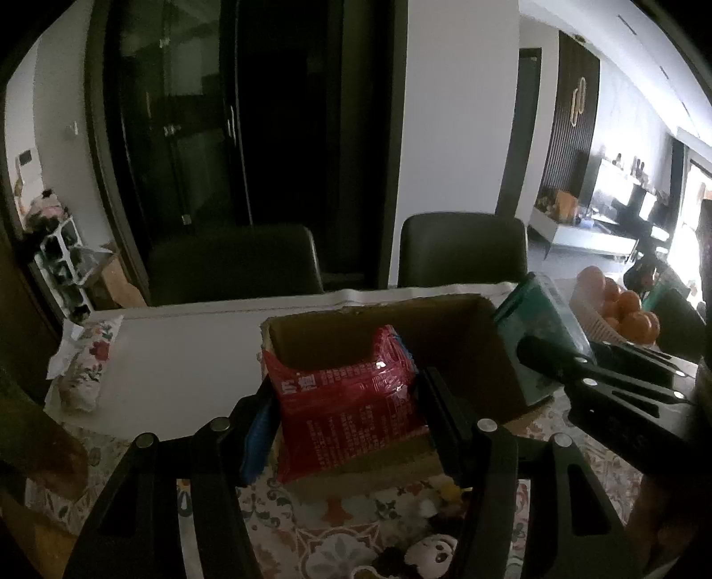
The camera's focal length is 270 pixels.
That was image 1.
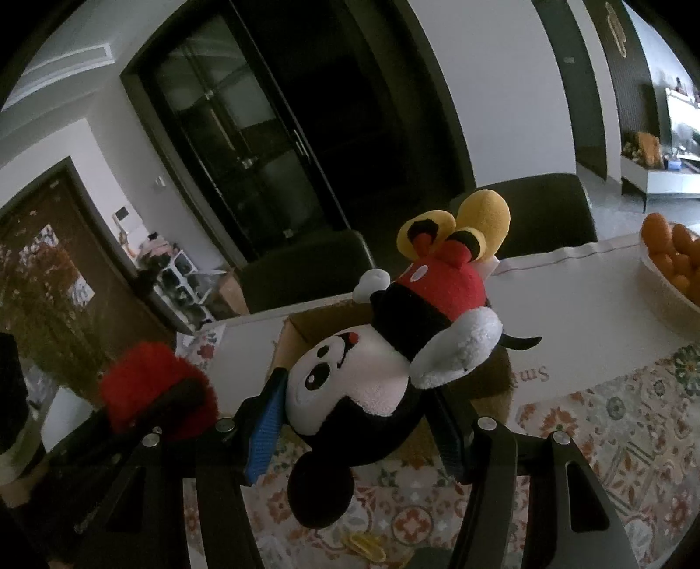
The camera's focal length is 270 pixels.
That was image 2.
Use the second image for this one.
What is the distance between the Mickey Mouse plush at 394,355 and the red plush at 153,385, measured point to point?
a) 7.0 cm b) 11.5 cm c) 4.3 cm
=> b)
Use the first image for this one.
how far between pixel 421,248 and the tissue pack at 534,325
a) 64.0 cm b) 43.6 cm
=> b)
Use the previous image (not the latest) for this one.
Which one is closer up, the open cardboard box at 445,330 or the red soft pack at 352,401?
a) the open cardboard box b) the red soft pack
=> b)
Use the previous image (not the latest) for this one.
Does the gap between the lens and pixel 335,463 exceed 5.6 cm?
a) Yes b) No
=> a)
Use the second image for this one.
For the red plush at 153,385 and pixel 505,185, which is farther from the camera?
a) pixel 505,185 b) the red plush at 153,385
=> a)
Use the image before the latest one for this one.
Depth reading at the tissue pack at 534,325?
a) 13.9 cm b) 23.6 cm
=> a)
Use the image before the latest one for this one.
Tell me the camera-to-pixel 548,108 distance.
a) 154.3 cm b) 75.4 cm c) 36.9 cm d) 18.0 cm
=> a)
